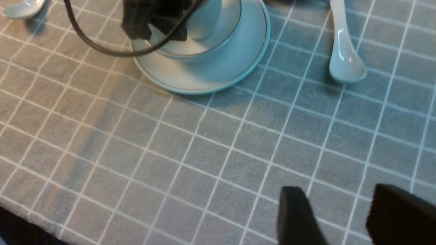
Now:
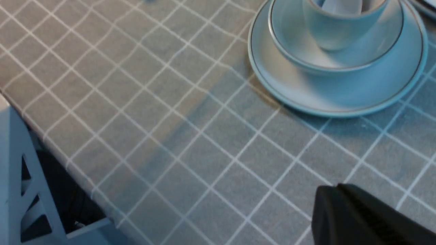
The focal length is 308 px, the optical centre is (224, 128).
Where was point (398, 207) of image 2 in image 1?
[276, 147]
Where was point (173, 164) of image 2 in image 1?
[93, 169]
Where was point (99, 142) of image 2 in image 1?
[23, 170]
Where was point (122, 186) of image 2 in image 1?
[53, 202]
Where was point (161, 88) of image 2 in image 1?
[67, 108]
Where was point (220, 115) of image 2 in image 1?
[124, 116]
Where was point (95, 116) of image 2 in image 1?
[13, 149]
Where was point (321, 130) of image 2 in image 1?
[208, 105]
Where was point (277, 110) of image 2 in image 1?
[171, 99]
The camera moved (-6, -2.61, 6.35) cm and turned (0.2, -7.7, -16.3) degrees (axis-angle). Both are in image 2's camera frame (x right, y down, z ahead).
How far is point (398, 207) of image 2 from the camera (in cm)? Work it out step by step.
Match in image 1: (276, 147)
Lens distortion: small
With the camera's turn undone = (276, 147) rotated by (-0.2, 7.7, 16.3) degrees = (311, 169)
Parallax in x = 311 − 398 = -87 px
Pixels from centre = 311 − 224 = 87 px
Depth = (focal length × move right − pixels from centre × move ahead) ÷ parallax = (308 × (-6) − 87 × 6.35) ÷ (-87) = (-1848 − 552.45) ÷ (-87) = -2400.45 ÷ (-87) = 27.6 cm
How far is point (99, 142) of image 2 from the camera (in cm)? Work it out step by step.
Match in image 1: (23, 170)
Lens distortion: small
With the camera's turn undone = (23, 170) rotated by (-0.2, 7.7, 16.3) degrees = (74, 120)
Parallax in x = 74 − 99 = -25 px
Pixels from centre = 74 − 224 = -150 px
Depth = (focal length × move right − pixels from centre × move ahead) ÷ parallax = (308 × (-6) − (-150) × 6.35) ÷ (-25) = (-1848 − (-952.5)) ÷ (-25) = -895.5 ÷ (-25) = 35.8 cm
